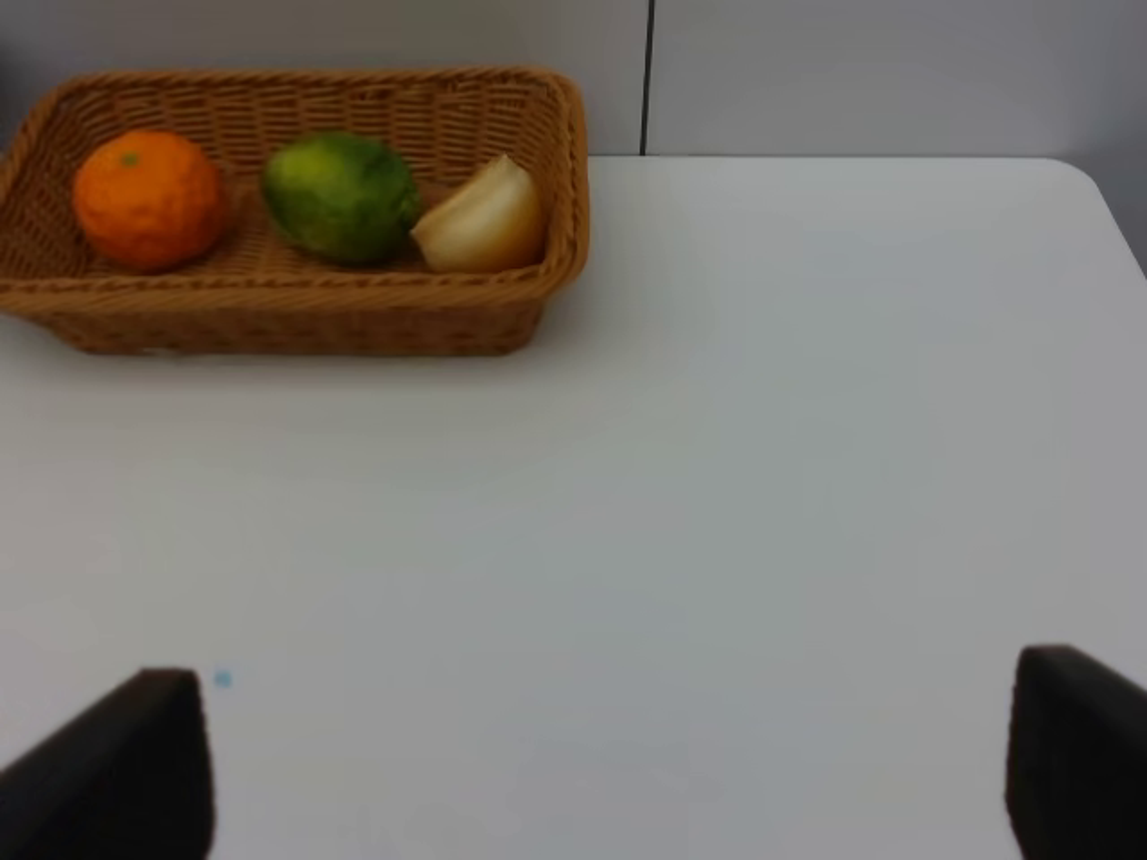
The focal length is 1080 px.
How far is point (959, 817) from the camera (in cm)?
37.9
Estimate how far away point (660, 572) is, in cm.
45.4
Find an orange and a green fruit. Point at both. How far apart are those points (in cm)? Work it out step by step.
Orange: pixel (149, 201), depth ~ 53.4 cm
Green fruit: pixel (341, 196), depth ~ 53.5 cm
Gap in the image plane ~ 9.3 cm
Depth gap = 53.5 - 53.4 = 0.1 cm
Distance = sqrt(gap in the image plane**2 + depth gap**2) = sqrt(9.3**2 + 0.1**2) = 9.3 cm
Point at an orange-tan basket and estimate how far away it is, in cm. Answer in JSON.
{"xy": [257, 296], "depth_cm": 48.3}
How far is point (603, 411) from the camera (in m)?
0.52
